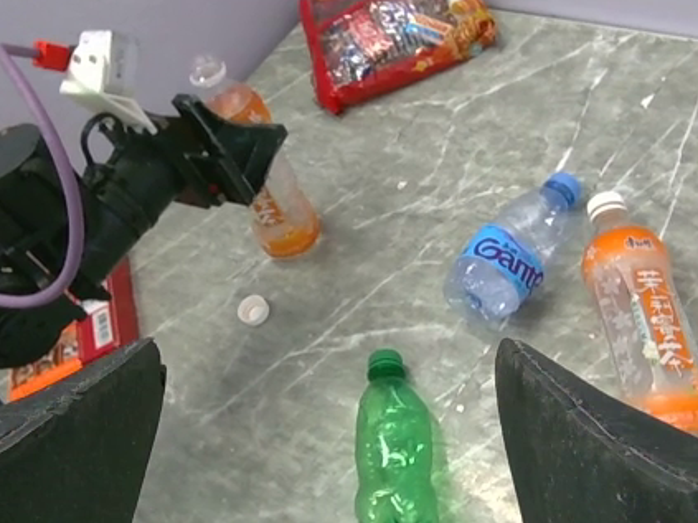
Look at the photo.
Operator: How far does the green bottle located at [396, 510] lie from the point of view of this shot in centimetres?
Robot: 44.2 cm.
Operator: How far is the blue label located at [492, 245] beyond where the jaws currently end, along the gripper axis in centimetres?
Robot: 27.0 cm or so.
Operator: gripper to the green bottle located at [396, 510]: go left or go right?
Robot: My answer: right.
Operator: How far left or right should I steer the arm to line up with the blue label located at [492, 245] in centimetres?
Robot: 11.8 cm right to line up with the blue label located at [492, 245].
